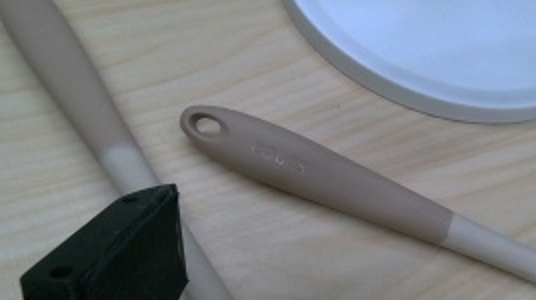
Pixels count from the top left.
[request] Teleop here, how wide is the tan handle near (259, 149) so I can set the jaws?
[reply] 0.02 meters.
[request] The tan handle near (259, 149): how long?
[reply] 0.12 meters.
